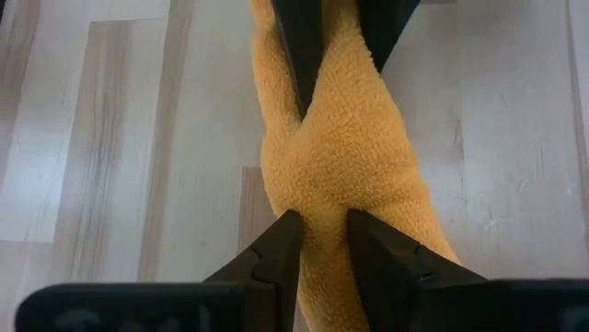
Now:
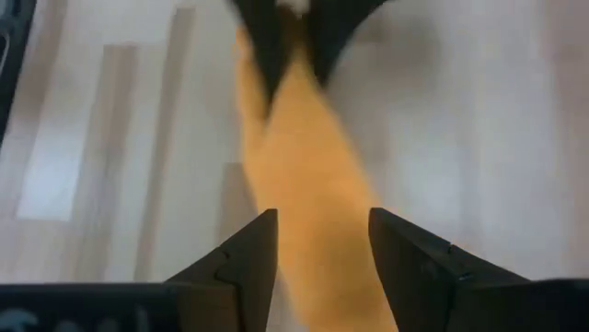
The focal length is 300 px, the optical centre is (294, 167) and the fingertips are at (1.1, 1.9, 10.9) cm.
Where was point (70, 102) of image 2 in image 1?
[48, 90]
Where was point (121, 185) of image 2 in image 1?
[114, 195]
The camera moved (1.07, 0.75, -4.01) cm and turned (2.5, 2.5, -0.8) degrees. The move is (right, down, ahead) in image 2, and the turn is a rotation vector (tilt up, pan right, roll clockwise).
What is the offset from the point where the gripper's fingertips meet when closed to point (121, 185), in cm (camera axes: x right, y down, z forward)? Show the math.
Match in image 1: (114, 195)
Lens distortion: small
Corrected for the turn = (114, 195) rotated by (-2.5, -2.5, 0.8) degrees = (94, 207)
Parallax in x = 94 - 121 = -27 px
Pixels from centre = 94 - 294 = -200 px
Depth = (focal length × move right - pixels from centre × move ahead) / parallax = (300 × 1.07 - (-200) × (-4.01)) / (-27) = (321 - 802) / (-27) = -481 / (-27) = 17.8 cm
Right of the camera = (x - centre x) × depth / focal length = (121 - 294) × 17.8 / 300 = -10.3 cm
Down from the camera = (y - centre y) × depth / focal length = (185 - 167) × 17.8 / 300 = 1.1 cm
Offset = (right, down, depth) - fingertips = (-10.3, 1.1, 17.8) - (1.1, 1.9, 10.9) = (-11.4, -0.8, 6.9) cm
Between the fingers? no
